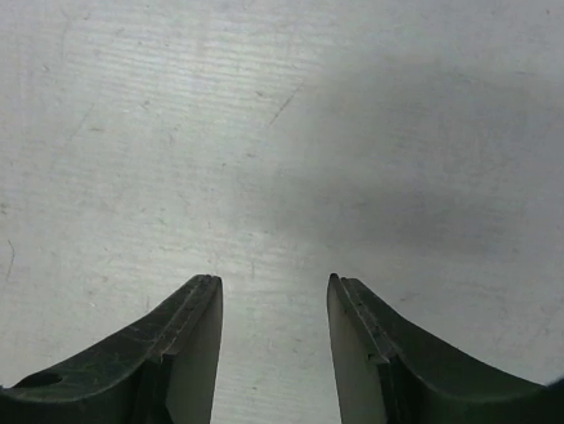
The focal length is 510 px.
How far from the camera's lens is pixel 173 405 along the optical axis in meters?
0.08

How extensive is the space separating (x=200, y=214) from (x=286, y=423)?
4.28 inches

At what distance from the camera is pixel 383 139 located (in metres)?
0.21

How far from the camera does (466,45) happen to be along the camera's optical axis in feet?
0.65

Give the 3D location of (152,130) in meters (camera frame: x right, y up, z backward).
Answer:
(-0.055, 0.035, -0.216)

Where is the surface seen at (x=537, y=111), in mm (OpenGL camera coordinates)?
(102, 40, -202)

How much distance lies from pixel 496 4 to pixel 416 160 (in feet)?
0.22

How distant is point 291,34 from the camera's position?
0.20 m

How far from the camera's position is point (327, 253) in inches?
8.73

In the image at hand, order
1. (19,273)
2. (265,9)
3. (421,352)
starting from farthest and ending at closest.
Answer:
1. (19,273)
2. (265,9)
3. (421,352)

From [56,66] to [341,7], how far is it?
0.12m

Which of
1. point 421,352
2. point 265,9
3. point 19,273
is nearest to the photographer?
point 421,352

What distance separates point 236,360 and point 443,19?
0.562 feet

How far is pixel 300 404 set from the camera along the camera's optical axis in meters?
0.24

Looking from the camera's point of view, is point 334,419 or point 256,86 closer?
point 256,86

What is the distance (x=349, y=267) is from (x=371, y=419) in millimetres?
140

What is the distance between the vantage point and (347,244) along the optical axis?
22.0 cm

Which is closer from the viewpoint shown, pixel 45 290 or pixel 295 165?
pixel 295 165

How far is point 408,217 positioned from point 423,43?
70 millimetres

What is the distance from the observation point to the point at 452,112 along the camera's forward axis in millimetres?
205

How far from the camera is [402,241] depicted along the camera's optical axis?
0.22 metres

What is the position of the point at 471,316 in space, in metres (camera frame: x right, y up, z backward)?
(0.083, -0.046, -0.222)

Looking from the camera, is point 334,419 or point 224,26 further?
point 334,419
